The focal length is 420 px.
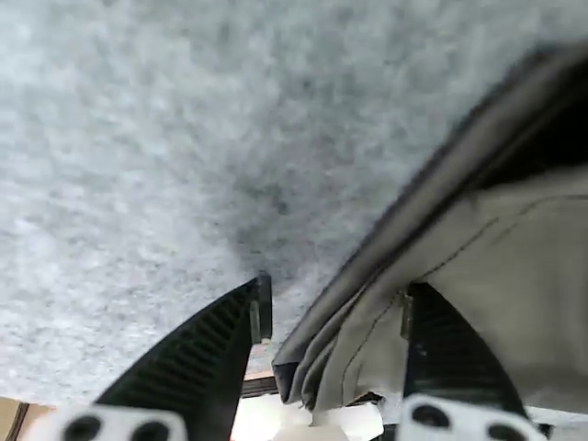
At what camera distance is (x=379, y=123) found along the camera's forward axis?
7.4cm

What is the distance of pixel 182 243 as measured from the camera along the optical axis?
104mm

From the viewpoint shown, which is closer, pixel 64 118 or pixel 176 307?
pixel 64 118

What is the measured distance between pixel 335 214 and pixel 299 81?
0.038 meters

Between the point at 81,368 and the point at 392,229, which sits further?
the point at 81,368

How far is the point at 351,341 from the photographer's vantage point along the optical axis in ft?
0.464

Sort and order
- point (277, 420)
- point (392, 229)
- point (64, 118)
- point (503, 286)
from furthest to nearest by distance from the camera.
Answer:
point (277, 420) > point (503, 286) > point (392, 229) > point (64, 118)

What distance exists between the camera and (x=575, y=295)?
135 millimetres

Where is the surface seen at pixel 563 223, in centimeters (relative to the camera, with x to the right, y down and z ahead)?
(6.8, 0.1, 10.2)

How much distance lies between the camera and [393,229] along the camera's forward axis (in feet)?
0.329

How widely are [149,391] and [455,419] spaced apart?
58 mm

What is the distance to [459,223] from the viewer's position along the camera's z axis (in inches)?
3.84

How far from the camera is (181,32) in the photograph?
0.198ft

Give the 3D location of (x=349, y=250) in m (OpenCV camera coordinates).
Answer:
(0.017, 0.009, 0.111)

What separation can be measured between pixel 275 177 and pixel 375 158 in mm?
20

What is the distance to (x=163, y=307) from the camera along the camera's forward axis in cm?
13.1

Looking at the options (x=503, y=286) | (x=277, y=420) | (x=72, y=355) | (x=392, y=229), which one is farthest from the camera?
(x=277, y=420)

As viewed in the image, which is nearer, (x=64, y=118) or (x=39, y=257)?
(x=64, y=118)

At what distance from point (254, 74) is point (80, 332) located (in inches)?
4.63

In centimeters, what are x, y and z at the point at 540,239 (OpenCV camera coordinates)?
(6.6, 0.6, 10.8)

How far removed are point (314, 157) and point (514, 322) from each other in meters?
0.117

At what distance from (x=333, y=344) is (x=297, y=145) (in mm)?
88

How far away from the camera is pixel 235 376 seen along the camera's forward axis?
104mm
